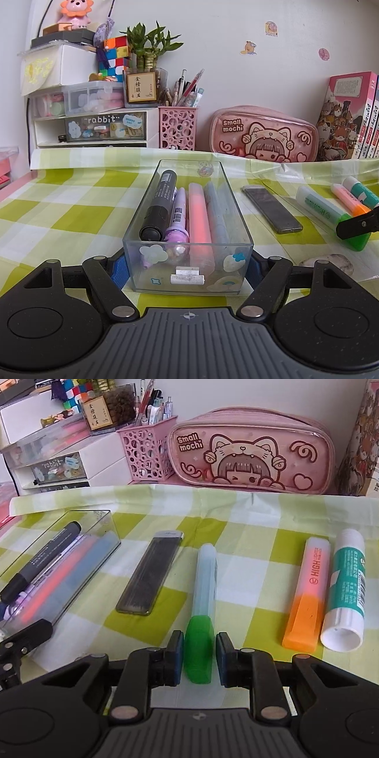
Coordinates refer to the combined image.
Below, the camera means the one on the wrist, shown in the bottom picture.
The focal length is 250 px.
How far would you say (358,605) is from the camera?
139 millimetres

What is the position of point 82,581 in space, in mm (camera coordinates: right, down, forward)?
(-105, 11, 233)

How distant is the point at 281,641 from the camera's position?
16.3 centimetres

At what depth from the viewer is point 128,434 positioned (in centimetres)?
36.7

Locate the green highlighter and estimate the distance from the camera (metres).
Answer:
[202, 615], 0.166 metres

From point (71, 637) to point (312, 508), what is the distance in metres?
0.263

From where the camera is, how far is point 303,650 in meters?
0.149

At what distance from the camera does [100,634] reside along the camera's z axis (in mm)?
193

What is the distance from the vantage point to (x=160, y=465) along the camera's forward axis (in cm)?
38.6

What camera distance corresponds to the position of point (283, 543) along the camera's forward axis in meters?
0.240

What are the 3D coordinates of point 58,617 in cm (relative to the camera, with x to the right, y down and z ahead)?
(-12.2, 4.4, 21.1)

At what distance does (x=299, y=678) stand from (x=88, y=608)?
192 millimetres

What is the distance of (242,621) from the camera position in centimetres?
18.2

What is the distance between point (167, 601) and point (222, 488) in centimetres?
20.5

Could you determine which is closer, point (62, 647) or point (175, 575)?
point (62, 647)

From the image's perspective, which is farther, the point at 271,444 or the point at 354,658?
the point at 271,444

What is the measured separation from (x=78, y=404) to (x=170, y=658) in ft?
1.536

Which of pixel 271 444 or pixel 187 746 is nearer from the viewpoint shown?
pixel 187 746
